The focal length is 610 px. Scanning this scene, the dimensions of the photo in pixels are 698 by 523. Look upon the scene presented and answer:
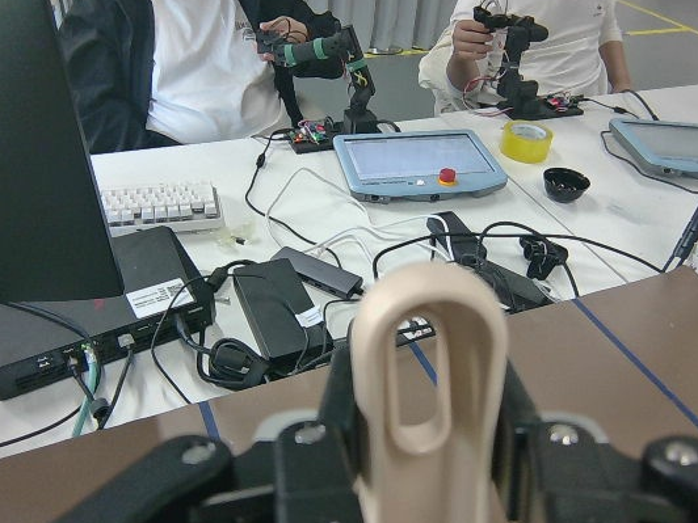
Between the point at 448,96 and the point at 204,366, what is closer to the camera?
the point at 204,366

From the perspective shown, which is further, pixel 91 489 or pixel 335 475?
pixel 91 489

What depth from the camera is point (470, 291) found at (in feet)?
0.415

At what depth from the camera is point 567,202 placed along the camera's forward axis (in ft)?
3.512

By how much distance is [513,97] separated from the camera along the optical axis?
1.308m

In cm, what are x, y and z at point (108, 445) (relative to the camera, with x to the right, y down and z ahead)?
(-23.4, 17.9, 60.1)

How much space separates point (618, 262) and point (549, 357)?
0.341 metres

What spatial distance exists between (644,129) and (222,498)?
142.9 cm

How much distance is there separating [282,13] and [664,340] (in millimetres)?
1043

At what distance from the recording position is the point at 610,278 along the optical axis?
35.70 inches

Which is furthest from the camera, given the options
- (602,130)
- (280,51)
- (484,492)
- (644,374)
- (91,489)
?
(602,130)

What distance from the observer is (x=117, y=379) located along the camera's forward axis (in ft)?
2.307

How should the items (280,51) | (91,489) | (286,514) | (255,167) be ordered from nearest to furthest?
(286,514), (91,489), (255,167), (280,51)

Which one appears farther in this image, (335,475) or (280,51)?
(280,51)

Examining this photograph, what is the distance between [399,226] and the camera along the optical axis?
3.210 ft

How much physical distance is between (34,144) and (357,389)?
479 millimetres

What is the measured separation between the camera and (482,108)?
1.398 metres

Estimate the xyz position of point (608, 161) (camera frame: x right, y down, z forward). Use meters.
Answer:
(0.541, -0.208, 1.245)

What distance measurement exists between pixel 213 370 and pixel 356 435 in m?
0.601

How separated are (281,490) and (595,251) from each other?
0.965 metres

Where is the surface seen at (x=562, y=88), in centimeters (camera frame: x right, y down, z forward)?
(56.1, -45.6, 157.3)

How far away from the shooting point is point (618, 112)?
1454 millimetres

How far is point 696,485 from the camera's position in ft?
0.312
